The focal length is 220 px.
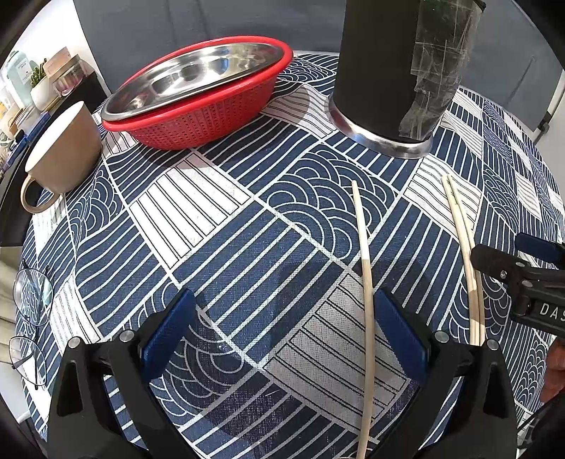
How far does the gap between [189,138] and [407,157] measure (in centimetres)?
17.9

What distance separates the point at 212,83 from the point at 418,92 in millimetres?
135

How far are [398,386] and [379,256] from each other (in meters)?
0.083

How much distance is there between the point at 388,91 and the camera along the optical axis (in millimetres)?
116

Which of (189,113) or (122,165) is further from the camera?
(122,165)

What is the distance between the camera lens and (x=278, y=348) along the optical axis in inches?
4.03

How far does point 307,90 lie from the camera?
0.659ft

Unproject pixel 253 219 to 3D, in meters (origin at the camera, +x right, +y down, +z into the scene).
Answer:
(-0.018, -0.007, 0.136)

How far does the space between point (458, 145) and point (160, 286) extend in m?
0.312

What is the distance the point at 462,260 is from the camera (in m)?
0.119

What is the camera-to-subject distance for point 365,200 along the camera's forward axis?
0.460ft

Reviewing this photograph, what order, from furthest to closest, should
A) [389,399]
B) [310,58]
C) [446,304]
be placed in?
[310,58] → [446,304] → [389,399]

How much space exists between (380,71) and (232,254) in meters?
0.156

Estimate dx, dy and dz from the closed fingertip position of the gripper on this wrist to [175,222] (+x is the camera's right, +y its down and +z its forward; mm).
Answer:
(-72, -40, 5)

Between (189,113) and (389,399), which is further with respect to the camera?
(189,113)

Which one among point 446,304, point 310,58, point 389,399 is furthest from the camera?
point 310,58

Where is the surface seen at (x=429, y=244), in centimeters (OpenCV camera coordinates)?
(10.2, 1.0, 12.5)

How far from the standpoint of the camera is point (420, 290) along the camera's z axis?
0.113 meters

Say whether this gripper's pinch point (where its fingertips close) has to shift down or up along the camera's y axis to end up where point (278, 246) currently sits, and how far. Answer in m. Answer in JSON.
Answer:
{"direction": "up", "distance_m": 0.025}

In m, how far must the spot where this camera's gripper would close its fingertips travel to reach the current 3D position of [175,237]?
0.075

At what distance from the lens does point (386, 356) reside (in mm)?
97

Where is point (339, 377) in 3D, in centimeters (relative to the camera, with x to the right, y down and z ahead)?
(3.1, 7.9, 9.4)

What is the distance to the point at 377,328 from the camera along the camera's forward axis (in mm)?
105

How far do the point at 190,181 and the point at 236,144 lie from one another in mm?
49

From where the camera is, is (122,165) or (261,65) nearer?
(261,65)

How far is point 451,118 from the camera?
0.658 ft

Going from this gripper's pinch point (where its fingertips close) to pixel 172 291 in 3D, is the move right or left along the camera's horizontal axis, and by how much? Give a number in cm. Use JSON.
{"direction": "left", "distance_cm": 6.6}
